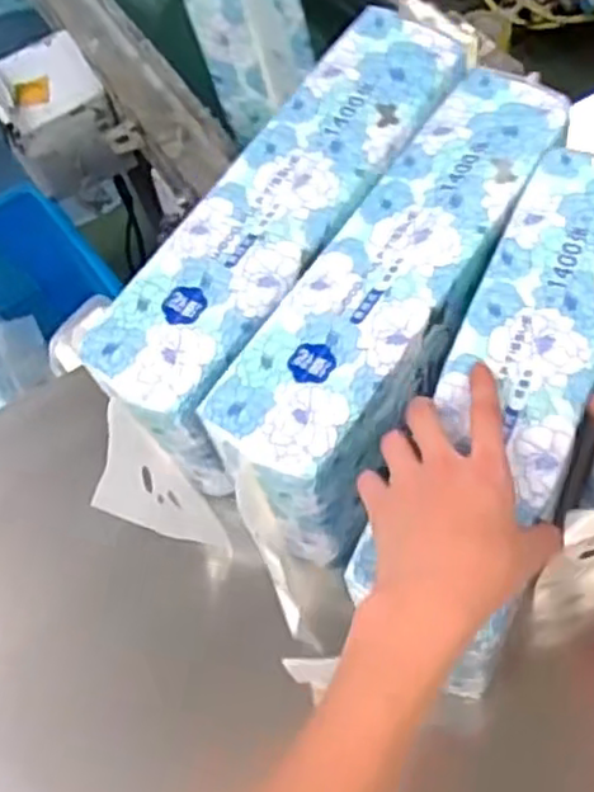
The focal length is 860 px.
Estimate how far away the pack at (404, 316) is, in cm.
63.4
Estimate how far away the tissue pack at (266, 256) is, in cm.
61.9
